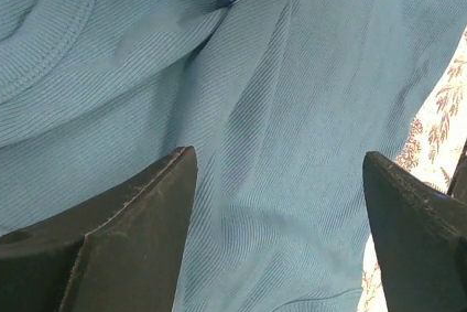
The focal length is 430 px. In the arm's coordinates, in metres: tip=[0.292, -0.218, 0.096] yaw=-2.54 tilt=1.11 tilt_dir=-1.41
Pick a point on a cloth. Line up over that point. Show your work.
Cloth: at (90, 58)
Going straight down, the gripper lands at: (179, 152)
Gap right in the image ≈ -0.045 m
Gap up in the image ≈ 0.039 m
Image right, in the arm's axes = (cos(yaw), sin(yaw)) = (cos(-2.54), sin(-2.54)) = (-0.824, -0.566)
Image up, in the arm's axes = (-sin(yaw), cos(yaw)) = (0.566, -0.824)
Move = gap right · image right + gap up · image up = -0.045 · (-0.824, -0.566) + 0.039 · (0.566, -0.824) = (0.059, -0.007) m
Goal = tip + move = (0.292, -0.218) + (0.059, -0.007) = (0.351, -0.225) m
Distance to move = √(0.059² + (-0.007)²) = 0.059 m
Lined up before moving (within 0.02 m)? 0.059 ≥ 0.02, so no
